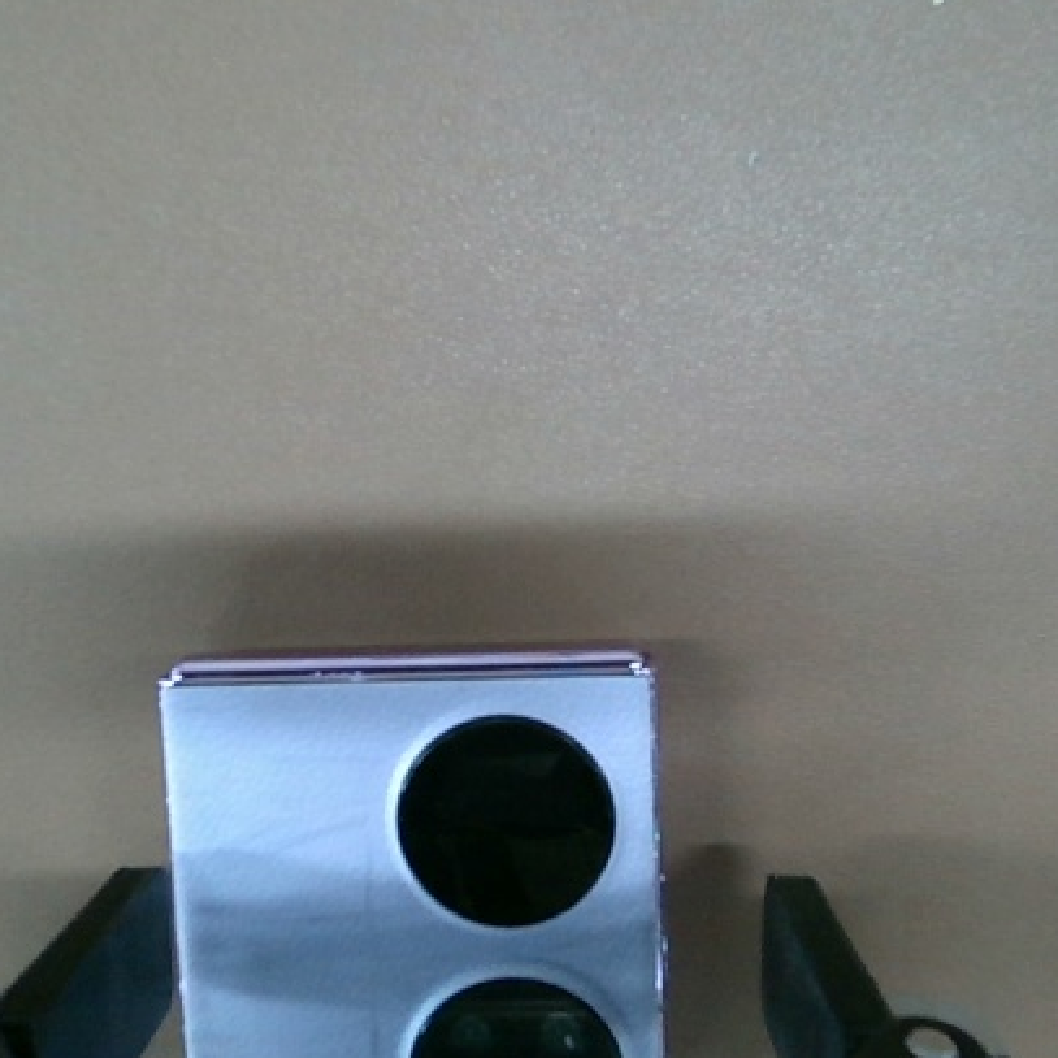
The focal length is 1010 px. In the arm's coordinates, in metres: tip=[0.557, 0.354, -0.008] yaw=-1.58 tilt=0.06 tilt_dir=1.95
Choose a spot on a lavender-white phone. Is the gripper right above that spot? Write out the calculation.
Lavender-white phone: pixel (414, 892)
Going straight down, the gripper lands at: (470, 896)
Error right in the image ~ -0.006 m
Error up in the image ~ 0.010 m
Image right, in the arm's axes = (cos(yaw), sin(yaw)) = (cos(-1.58), sin(-1.58)) = (-0.009, -1.000)
Image up, in the arm's axes = (-sin(yaw), cos(yaw)) = (1.000, -0.009)
Move = error right * image right + error up * image up = -0.006 * (-0.009, -1.000) + 0.010 * (1.000, -0.009) = (0.010, 0.006) m
Target = tip + move = (0.557, 0.354) + (0.010, 0.006) = (0.567, 0.360) m
Distance to move = sqrt(0.010**2 + 0.006**2) = 0.012 m
Lined up (within 0.02 m)? 0.012 < 0.02, so yes
